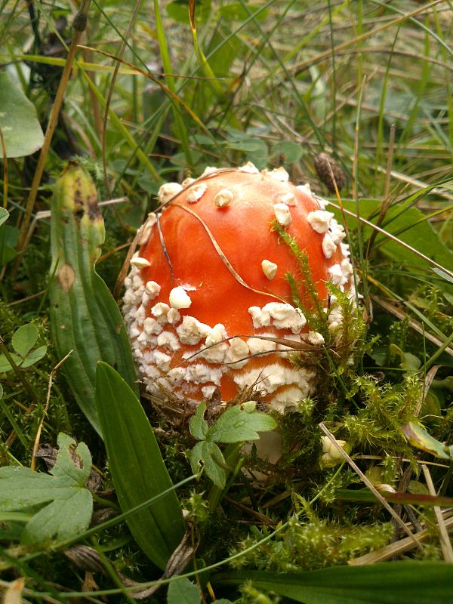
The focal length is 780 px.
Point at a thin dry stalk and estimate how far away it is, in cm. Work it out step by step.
Location: (368, 484)
Opposite edges: (319, 423), (420, 547)
Span in pixels = √((420 − 319)² + (547 − 423)²) = 160 px
Actual span ≈ 3.9 cm
Depth = focal length × actual span ÷ span in pixels = 780 × 3.9 ÷ 160 = 19.0 cm
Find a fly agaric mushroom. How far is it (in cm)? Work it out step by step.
Location: (229, 285)
Opposite edges: (186, 403), (272, 170)
Span in pixels = √((272 − 186)² + (403 − 170)²) = 248 px
Actual span ≈ 6.9 cm
Depth = focal length × actual span ÷ span in pixels = 780 × 6.9 ÷ 248 = 21.7 cm
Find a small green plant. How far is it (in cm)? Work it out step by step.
Location: (225, 433)
Opposite edges: (192, 468), (256, 409)
Span in pixels = √((256 − 192)² + (468 − 409)²) = 87 px
Actual span ≈ 2.1 cm
Depth = focal length × actual span ÷ span in pixels = 780 × 2.1 ÷ 87 = 18.8 cm
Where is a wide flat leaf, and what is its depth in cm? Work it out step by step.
Location: (137, 466)
Opposite edges: (103, 362), (164, 568)
Span in pixels = √((164 − 103)² + (568 − 362)²) = 215 px
Actual span ≈ 5.1 cm
Depth = focal length × actual span ÷ span in pixels = 780 × 5.1 ÷ 215 = 18.5 cm
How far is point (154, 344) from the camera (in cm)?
22.1
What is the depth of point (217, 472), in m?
0.182
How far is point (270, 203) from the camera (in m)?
0.223
